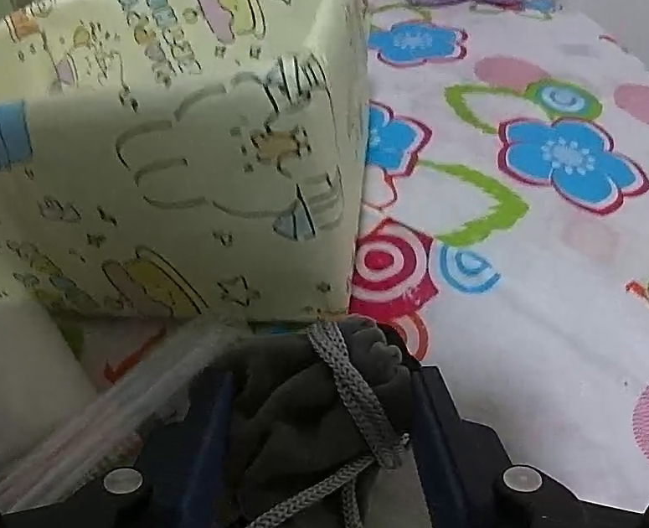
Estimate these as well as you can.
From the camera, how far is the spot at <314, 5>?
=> ~9.2 in
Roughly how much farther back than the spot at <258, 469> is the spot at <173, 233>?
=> ~1.4 in
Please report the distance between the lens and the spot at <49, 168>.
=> ~5.2 in
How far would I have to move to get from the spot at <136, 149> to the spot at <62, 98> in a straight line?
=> ~1.0 in
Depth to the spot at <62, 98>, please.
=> ~4.7 in
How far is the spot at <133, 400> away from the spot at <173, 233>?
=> ~2.0 in
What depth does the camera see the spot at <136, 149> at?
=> ~5.0 in
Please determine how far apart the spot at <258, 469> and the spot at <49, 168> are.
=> ~4.0 in
